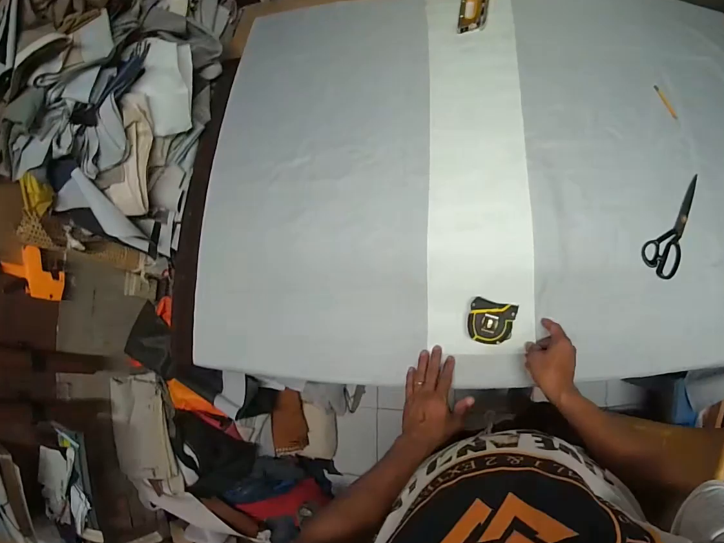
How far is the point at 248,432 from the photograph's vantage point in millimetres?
1240

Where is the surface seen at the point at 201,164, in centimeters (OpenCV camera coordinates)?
(-41.1, -25.1, 91.1)

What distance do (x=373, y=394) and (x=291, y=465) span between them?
0.432 meters

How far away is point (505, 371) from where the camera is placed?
0.639 meters

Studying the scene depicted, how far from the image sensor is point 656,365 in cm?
59.4

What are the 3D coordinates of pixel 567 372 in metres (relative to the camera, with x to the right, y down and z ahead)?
(0.304, 0.162, 0.533)

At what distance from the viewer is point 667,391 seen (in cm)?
85.6

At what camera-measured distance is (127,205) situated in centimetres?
78.2

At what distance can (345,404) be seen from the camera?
1501mm

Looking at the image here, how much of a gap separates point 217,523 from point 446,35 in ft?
5.378

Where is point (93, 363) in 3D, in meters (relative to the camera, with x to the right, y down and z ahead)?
(-0.909, 0.314, 1.070)

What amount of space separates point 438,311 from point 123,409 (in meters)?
1.111

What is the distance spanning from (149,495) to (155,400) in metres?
0.377

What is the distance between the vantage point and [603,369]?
2.028 ft

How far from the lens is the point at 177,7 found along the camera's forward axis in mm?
768

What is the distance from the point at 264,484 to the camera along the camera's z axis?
1.284m

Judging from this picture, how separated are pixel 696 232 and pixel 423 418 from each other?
2.120 feet
